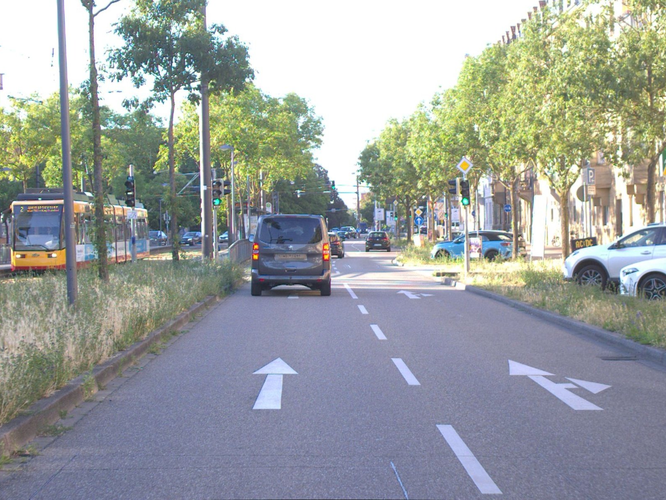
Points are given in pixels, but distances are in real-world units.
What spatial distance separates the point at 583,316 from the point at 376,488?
1517cm

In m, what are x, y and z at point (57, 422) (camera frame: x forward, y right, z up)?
(10.77, -2.08, -1.29)

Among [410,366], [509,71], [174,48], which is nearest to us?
[410,366]

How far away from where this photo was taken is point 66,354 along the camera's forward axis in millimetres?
12198

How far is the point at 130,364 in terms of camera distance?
14812 millimetres

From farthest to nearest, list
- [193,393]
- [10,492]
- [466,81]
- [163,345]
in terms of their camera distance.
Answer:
[466,81] → [163,345] → [193,393] → [10,492]

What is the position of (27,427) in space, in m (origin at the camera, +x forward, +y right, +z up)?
(10.04, -2.15, -1.24)

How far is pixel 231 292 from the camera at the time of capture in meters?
30.5

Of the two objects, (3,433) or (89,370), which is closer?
(3,433)

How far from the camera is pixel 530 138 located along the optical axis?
1839 inches

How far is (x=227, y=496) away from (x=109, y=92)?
16.0 metres

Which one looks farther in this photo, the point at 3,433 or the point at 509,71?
the point at 509,71

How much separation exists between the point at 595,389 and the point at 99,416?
16.4 feet

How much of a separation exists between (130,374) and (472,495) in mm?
7101

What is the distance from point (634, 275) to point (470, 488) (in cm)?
2016

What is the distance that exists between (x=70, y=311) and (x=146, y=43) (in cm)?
2130

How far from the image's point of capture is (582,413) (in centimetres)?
1207

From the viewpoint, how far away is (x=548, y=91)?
46.9 metres

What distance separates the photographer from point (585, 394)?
13536mm

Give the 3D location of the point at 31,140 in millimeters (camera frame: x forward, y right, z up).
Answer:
(72879, -15471, 5556)

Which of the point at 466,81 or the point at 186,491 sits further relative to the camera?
the point at 466,81

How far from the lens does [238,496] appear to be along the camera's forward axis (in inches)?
322

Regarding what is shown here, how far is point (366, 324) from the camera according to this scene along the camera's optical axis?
22.7 meters
